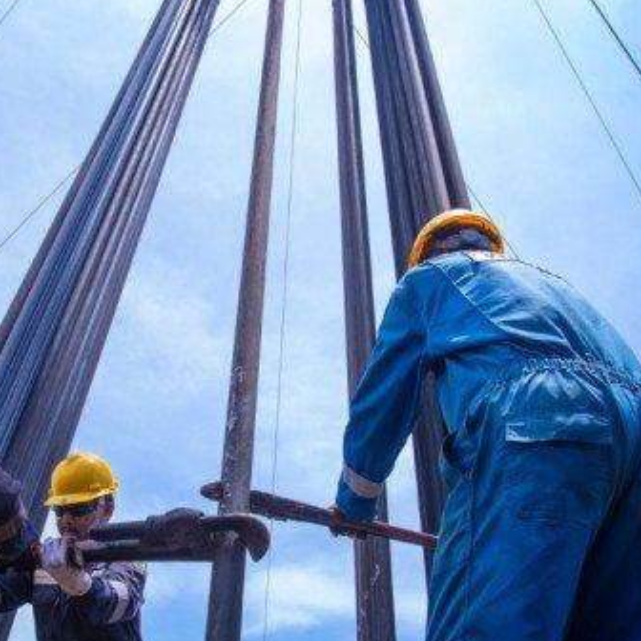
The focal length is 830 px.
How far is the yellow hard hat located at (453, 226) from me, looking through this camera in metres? Depth: 2.24 m.
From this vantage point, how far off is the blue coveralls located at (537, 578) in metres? 1.43 m or so.
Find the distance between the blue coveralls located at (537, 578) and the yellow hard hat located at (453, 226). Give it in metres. 1.14 m
